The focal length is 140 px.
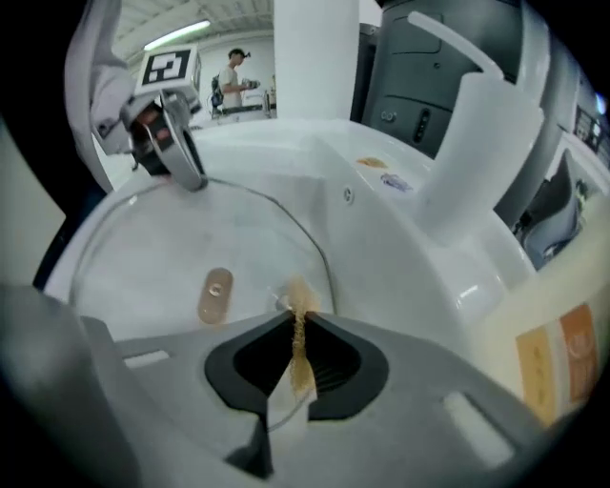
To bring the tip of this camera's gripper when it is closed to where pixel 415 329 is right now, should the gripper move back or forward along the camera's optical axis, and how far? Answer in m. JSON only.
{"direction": "back", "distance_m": 0.029}

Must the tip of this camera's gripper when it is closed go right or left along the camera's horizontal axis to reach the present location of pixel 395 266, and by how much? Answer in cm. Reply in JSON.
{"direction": "right", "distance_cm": 8.2}

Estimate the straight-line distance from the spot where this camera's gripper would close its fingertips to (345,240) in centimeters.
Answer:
11.4

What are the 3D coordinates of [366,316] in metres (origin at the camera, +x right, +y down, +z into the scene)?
(0.065, 0.078, 0.131)

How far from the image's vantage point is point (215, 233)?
0.848 ft

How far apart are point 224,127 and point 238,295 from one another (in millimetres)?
446

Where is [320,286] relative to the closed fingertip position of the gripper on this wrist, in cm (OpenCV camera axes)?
(3.5, 1.9, 11.4)

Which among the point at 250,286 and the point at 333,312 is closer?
the point at 333,312

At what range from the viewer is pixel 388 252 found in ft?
0.374

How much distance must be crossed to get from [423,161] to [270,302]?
11.64 inches

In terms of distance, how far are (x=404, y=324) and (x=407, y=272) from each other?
0.133 ft

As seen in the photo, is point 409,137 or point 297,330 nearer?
point 297,330

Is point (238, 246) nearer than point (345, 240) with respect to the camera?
No

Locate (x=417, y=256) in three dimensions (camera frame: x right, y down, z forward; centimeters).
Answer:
(8.1, 1.1, 8.6)

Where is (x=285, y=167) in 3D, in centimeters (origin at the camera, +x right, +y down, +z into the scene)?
(-3.4, -14.6, 26.6)

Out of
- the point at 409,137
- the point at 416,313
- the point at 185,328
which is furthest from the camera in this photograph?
the point at 409,137

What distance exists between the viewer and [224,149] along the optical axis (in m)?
0.296

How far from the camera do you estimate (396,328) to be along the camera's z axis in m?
0.093

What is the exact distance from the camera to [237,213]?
0.883ft

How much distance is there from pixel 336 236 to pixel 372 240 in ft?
0.248

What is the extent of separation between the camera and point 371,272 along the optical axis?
13.4 cm

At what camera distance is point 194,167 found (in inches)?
5.25

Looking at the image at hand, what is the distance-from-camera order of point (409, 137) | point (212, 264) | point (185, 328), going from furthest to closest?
point (409, 137), point (212, 264), point (185, 328)

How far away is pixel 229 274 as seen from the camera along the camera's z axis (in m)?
0.225

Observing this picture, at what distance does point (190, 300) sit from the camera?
0.605 feet

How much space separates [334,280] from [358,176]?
0.480ft

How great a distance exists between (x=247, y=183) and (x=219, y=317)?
0.747 ft
